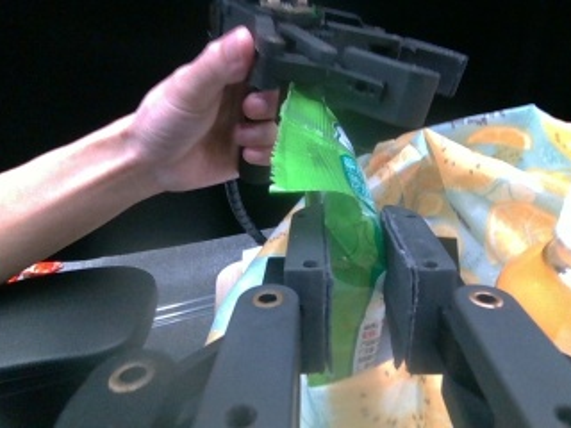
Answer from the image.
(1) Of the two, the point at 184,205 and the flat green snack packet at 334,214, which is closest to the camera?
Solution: The flat green snack packet at 334,214
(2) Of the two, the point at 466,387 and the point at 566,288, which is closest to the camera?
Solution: The point at 466,387
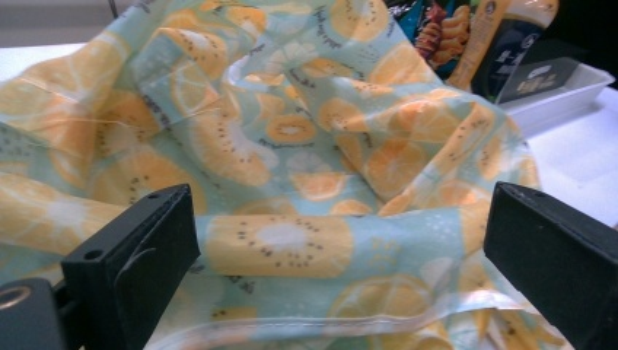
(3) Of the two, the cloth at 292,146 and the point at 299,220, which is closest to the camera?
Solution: The point at 299,220
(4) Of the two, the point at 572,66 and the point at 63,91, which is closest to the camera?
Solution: The point at 63,91
